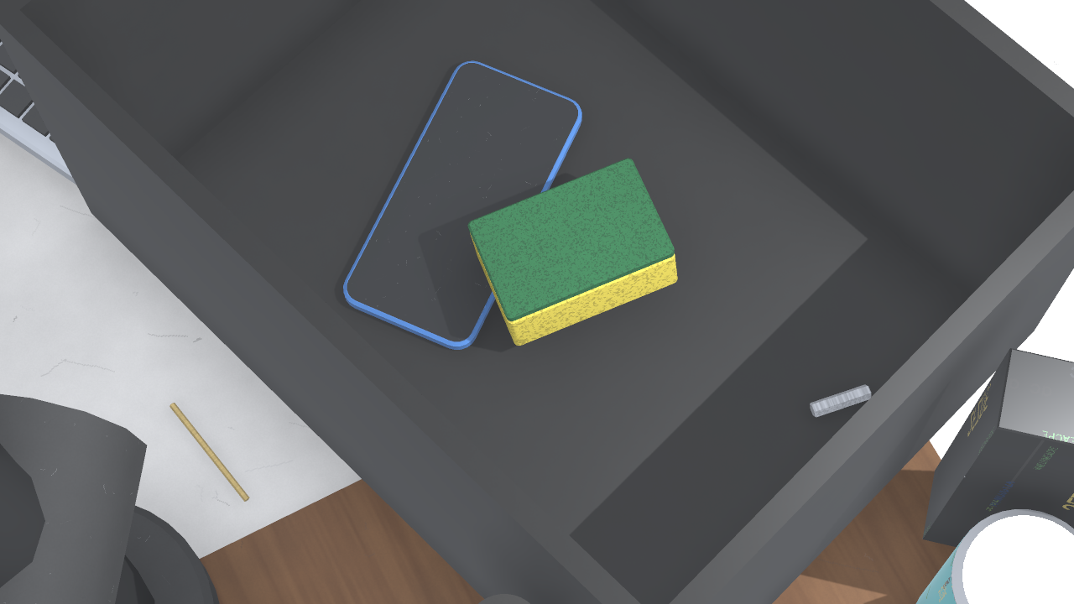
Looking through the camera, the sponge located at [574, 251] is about 102.5 cm away.
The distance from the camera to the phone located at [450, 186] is 108.6 cm.
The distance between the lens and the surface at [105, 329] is 107.3 cm.
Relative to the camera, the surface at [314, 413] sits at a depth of 100.4 cm.
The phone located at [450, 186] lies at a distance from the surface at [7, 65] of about 25.1 cm.
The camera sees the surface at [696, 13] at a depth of 107.5 cm.
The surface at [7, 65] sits 111.0 cm from the camera.
